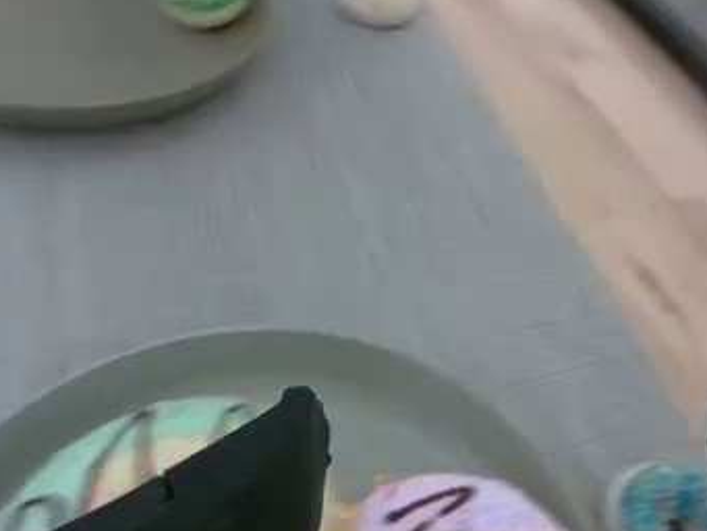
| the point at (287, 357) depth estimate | 23.4 cm |
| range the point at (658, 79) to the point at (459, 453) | 32.9 cm |
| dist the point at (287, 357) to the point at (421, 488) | 7.0 cm |
